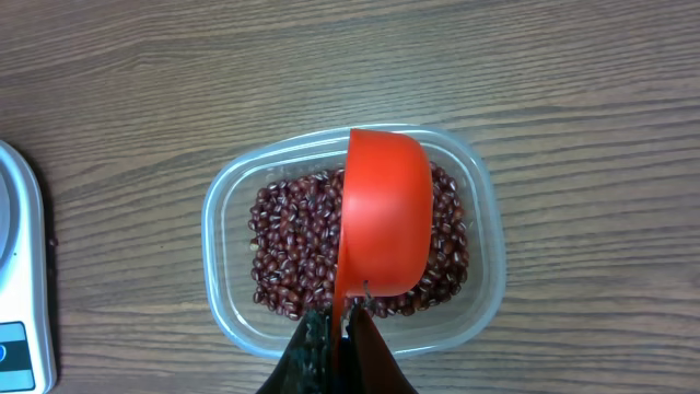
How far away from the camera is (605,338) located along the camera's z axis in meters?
0.227

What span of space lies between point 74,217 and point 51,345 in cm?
10.4

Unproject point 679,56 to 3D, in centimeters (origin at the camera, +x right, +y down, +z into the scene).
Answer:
(21.8, -9.1, 23.1)

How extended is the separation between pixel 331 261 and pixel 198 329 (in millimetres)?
137

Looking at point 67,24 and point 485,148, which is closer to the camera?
point 485,148

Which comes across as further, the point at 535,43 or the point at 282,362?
the point at 535,43

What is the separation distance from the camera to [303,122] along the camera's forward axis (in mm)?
270

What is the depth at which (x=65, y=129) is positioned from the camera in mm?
306

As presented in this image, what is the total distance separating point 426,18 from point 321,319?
248 mm

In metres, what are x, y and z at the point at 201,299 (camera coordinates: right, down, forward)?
(-0.112, 0.080, 0.274)

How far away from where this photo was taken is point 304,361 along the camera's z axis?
0.063 metres

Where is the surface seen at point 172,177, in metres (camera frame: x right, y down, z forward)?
(-0.141, -0.014, 0.285)

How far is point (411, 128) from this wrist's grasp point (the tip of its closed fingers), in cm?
12.0

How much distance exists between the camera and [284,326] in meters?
0.211

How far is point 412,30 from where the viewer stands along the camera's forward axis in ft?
0.859

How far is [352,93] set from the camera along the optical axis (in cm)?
26.6

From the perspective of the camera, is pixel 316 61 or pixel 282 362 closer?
pixel 282 362

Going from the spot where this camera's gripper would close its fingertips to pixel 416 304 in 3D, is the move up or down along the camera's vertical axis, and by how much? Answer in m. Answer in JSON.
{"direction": "down", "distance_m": 0.028}

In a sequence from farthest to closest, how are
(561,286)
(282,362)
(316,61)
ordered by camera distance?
(316,61) → (561,286) → (282,362)

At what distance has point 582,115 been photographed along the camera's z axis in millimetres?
238

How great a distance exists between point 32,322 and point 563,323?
0.389m

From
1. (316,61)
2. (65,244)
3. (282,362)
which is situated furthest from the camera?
(65,244)

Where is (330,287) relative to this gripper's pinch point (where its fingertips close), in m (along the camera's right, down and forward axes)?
(-0.009, 0.019, 0.115)

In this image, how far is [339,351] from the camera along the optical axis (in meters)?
0.073

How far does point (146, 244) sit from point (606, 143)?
1.138 ft

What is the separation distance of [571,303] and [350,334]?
0.216 meters

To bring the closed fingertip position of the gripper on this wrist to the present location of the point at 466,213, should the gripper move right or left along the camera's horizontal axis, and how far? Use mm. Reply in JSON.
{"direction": "right", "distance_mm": 68}
